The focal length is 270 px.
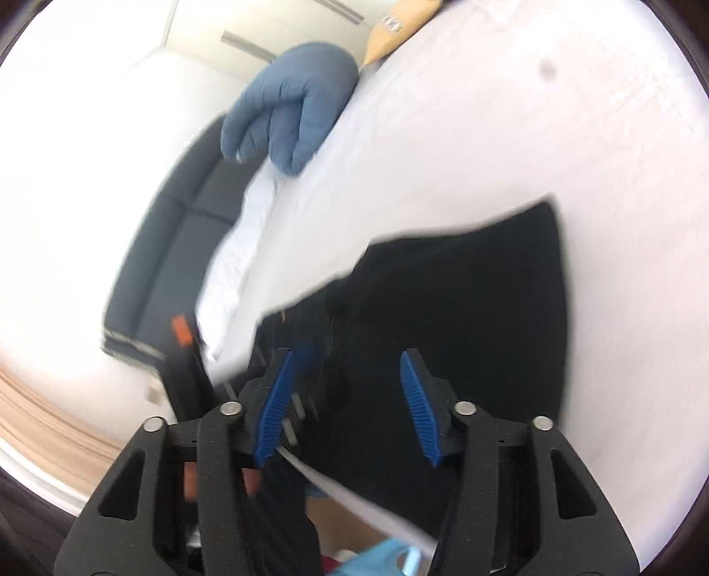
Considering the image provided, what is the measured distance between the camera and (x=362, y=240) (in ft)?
1.237

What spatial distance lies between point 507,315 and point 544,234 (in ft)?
0.196

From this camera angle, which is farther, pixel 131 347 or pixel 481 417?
pixel 131 347

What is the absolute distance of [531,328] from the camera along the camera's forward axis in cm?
13.6

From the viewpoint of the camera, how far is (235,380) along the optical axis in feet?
0.680

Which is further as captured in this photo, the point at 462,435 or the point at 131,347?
the point at 131,347

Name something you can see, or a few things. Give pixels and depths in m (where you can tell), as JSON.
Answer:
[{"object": "dark grey headboard", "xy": [177, 238], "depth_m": 1.337}, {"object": "pants", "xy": [465, 311]}]

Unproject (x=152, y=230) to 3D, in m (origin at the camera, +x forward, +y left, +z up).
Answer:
(1.263, 1.171, 0.397)

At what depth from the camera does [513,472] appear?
0.198 feet

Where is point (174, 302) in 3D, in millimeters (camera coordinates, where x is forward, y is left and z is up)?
(1293, 988, -24)

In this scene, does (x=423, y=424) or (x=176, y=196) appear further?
(x=176, y=196)

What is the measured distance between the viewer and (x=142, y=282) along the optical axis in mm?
1210

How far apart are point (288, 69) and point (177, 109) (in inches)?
66.03

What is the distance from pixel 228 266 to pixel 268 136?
1.989 ft

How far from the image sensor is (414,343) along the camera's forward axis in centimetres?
20.3

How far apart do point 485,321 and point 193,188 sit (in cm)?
179.7

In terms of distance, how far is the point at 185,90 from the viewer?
1.540 meters

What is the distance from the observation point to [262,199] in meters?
1.250
